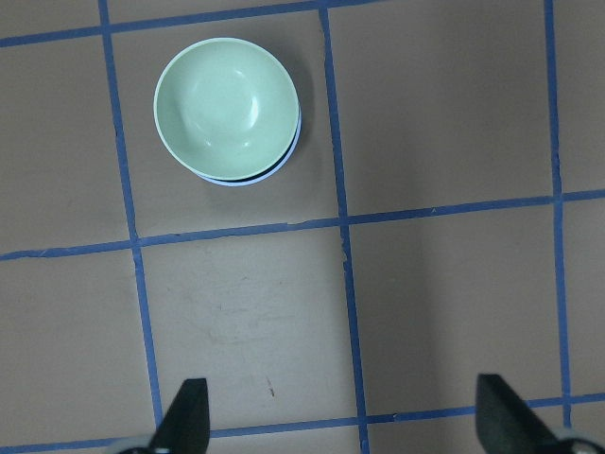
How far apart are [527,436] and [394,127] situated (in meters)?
0.42

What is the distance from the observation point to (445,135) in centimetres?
49.1

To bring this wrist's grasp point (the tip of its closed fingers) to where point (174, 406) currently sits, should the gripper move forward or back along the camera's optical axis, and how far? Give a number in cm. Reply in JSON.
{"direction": "back", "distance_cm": 3.4}

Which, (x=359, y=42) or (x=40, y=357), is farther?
(x=40, y=357)

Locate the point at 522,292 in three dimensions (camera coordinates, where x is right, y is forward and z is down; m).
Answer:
(0.250, 0.504, 0.074)

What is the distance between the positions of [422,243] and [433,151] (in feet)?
0.34

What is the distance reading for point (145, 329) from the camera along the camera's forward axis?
51.8 centimetres

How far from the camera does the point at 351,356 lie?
20.29 inches

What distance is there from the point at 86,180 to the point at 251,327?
0.840ft

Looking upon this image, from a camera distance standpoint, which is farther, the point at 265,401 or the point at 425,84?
the point at 265,401

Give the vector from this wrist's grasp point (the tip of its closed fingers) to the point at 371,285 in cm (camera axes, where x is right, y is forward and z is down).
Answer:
(6.4, 34.7, 0.8)

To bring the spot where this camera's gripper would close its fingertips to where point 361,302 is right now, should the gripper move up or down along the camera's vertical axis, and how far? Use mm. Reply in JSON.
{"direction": "down", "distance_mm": 28}

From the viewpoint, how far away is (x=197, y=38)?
1.604 feet

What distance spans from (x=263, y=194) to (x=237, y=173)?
2.14 inches

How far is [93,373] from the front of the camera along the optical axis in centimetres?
52.3

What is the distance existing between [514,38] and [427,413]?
17.26 inches

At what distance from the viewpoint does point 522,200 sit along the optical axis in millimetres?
495

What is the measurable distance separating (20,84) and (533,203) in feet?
1.96

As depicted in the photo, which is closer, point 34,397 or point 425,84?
point 425,84

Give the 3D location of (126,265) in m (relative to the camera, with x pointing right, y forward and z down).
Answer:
(-0.209, 0.512, 0.043)

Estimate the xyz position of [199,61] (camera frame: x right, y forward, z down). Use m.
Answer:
(-0.104, 0.436, -0.167)

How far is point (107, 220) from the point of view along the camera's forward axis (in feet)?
1.67

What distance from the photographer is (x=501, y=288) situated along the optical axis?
0.50 m

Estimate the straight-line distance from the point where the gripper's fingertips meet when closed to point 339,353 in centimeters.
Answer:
36.7

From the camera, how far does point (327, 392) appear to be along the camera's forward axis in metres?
0.52
